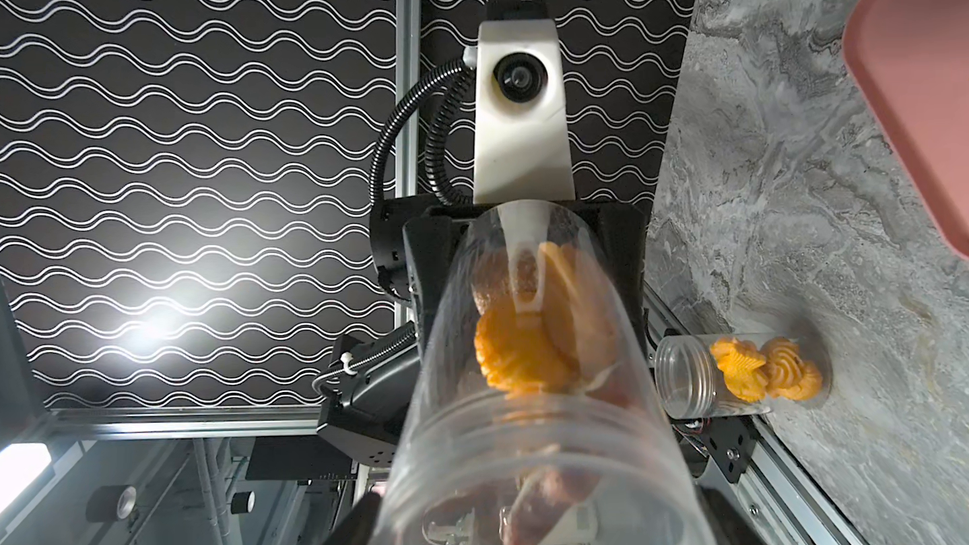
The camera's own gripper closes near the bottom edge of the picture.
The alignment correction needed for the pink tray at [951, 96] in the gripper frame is 262 millimetres right and 46 millimetres up.
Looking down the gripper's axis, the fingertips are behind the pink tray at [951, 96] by 246 millimetres.
